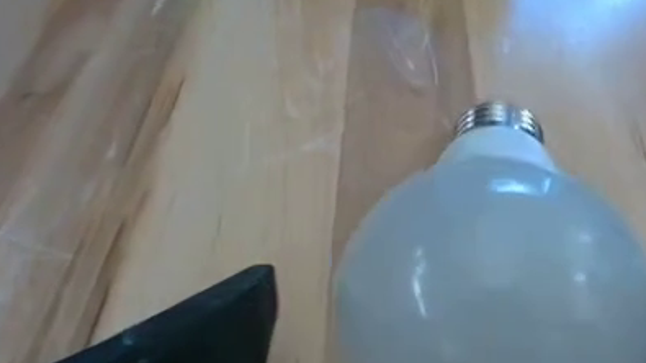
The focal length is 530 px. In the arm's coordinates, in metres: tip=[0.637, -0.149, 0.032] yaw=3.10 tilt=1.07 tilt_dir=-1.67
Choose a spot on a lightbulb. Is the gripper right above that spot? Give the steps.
Lightbulb: pixel (499, 306)
Where the gripper would land: (437, 292)
Gap right in the picture ≈ 0.003 m
Gap up in the picture ≈ -0.020 m
Picture right, in the arm's axes = (cos(yaw), sin(yaw)) = (cos(3.10), sin(3.10)) = (-0.999, 0.042)
Picture up, in the arm's axes = (-sin(yaw), cos(yaw)) = (-0.042, -0.999)
Move = gap right × picture right + gap up × picture up = 0.003 × (-0.999, 0.042) + (-0.020) × (-0.042, -0.999) = (-0.002, 0.020) m
Target = tip + move = (0.637, -0.149) + (-0.002, 0.020) = (0.635, -0.129) m
Length of the move = √((-0.002)² + 0.020²) = 0.02010 m
Lined up (within 0.02 m)? 0.02010 ≥ 0.02, so no
